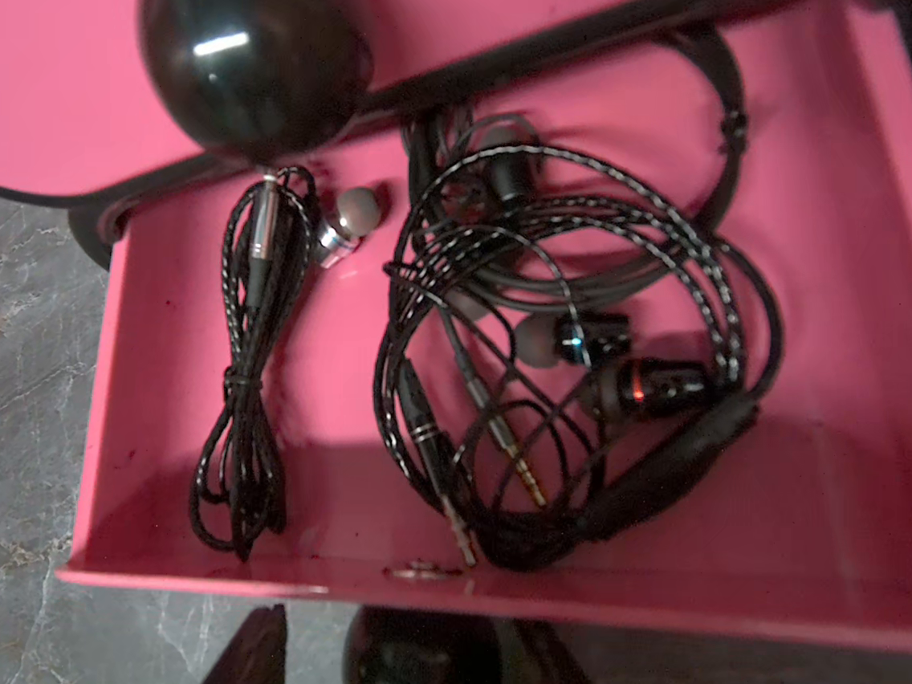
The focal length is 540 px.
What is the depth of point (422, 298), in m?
0.12
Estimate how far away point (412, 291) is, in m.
0.12
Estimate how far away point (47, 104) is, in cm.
10.1
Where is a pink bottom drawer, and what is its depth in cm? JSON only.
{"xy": [868, 529], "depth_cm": 8.9}
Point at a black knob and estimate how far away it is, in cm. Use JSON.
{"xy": [258, 57], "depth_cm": 6.4}
